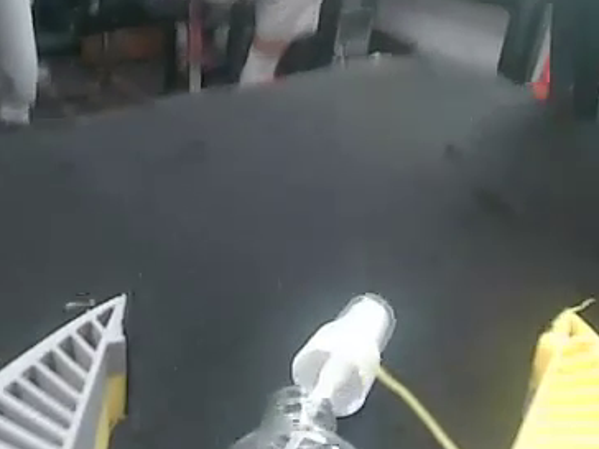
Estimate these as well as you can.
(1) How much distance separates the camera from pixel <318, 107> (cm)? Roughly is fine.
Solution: 45cm
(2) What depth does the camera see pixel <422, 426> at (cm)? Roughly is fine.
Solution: 25cm
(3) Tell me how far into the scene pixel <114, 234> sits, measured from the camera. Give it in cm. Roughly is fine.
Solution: 31cm
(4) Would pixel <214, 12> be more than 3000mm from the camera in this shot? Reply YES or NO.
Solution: NO
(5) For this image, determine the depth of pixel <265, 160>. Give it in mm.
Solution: 385mm
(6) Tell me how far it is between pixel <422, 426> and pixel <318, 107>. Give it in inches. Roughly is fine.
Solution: 10in
